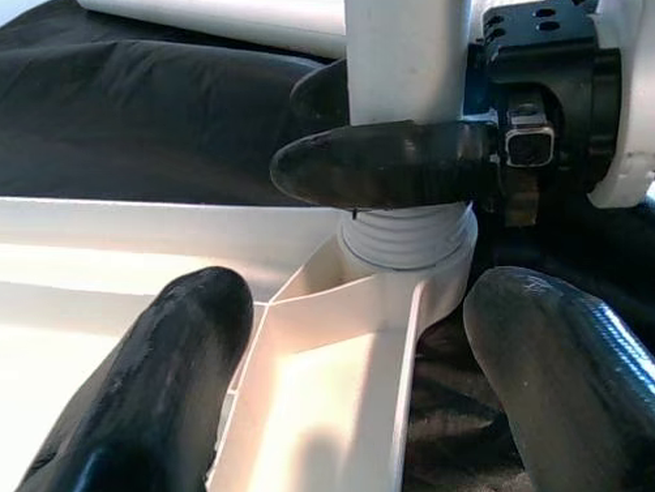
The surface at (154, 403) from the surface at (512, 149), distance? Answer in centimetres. ~11.6 cm
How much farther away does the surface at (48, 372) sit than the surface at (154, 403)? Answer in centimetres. ~14.2 cm
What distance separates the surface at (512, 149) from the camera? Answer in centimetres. ~14.3 cm
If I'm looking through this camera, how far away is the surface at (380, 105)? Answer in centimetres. ~16.5 cm
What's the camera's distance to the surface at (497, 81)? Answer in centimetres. ~14.9 cm
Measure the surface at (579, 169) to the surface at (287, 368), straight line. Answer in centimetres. ~11.2 cm
